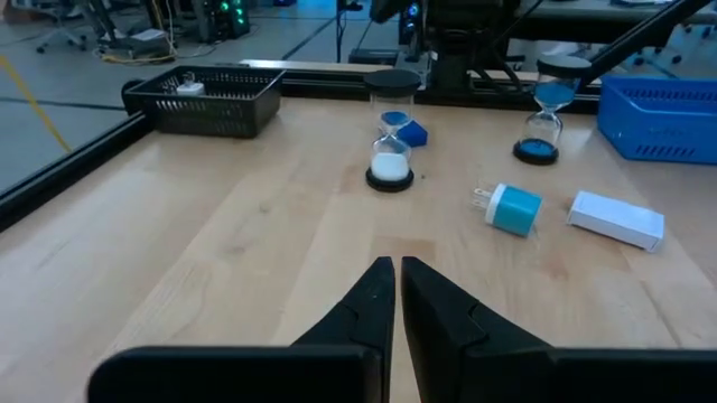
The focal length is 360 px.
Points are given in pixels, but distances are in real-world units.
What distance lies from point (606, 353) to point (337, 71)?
0.577 metres

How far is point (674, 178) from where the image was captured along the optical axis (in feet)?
1.147

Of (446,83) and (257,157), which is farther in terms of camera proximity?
(446,83)

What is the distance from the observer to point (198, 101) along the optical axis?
398 millimetres

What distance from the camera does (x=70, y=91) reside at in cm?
279.3

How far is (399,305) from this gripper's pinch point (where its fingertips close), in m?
0.132

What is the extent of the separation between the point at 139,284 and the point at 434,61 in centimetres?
43.2

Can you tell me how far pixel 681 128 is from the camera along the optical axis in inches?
13.52

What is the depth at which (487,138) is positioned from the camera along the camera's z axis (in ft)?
1.381

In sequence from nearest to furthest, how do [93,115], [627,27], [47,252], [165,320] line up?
[165,320], [47,252], [627,27], [93,115]

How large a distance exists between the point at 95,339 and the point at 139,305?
0.029 meters

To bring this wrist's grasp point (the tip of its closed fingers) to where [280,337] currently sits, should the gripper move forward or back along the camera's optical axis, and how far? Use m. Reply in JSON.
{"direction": "forward", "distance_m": 0.106}

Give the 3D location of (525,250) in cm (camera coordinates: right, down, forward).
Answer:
(12.4, 3.4, 27.3)

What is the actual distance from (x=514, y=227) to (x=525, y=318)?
3.06 inches

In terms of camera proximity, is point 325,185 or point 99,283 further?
point 325,185

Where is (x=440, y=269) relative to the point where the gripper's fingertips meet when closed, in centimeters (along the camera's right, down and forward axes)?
(4.7, 2.6, 14.9)

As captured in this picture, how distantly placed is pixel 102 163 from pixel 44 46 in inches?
187.05

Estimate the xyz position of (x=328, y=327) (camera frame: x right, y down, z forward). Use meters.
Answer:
(-0.006, 0.022, 0.065)

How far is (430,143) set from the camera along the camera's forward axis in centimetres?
41.2

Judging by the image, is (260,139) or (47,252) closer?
(47,252)

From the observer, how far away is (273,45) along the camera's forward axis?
3720mm

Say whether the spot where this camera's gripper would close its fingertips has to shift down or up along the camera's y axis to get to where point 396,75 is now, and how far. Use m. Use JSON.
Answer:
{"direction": "up", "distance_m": 0.127}

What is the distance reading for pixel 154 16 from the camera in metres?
3.637

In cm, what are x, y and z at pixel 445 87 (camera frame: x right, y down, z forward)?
(11.6, -16.3, 50.0)

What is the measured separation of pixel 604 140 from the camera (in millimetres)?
416

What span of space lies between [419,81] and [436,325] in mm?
251

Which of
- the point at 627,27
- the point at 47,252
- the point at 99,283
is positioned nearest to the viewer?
the point at 99,283
